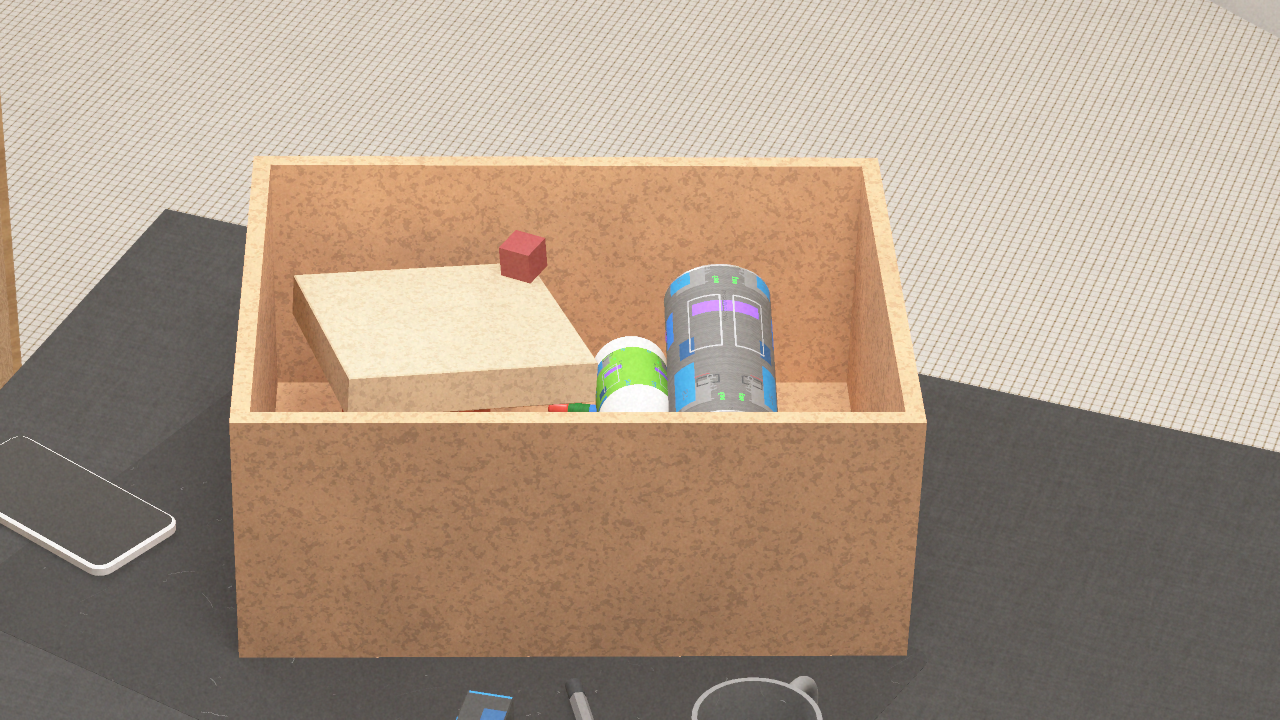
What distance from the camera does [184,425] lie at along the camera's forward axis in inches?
94.03

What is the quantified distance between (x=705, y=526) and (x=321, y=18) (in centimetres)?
273.8

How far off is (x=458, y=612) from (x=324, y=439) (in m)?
0.147

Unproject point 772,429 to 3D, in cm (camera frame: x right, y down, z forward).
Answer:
(7.6, 4.0, 211.2)

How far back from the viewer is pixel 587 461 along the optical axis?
6.954 ft

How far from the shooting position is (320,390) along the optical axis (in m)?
2.421

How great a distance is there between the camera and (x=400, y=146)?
4525 millimetres

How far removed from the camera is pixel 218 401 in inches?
94.98

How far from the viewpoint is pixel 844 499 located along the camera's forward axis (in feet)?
7.028

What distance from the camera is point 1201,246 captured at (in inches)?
172.51

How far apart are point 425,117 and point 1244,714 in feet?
8.356

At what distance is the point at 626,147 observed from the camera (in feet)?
14.889

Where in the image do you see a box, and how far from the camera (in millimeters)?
(442, 340), 2241 millimeters

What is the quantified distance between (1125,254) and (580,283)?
6.768ft

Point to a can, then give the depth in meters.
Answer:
[719,341], 2.215 meters

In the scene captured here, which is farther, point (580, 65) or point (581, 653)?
point (580, 65)

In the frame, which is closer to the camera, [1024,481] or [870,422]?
[870,422]

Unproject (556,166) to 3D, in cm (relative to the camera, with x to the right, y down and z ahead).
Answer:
(-5.3, -12.4, 234.4)
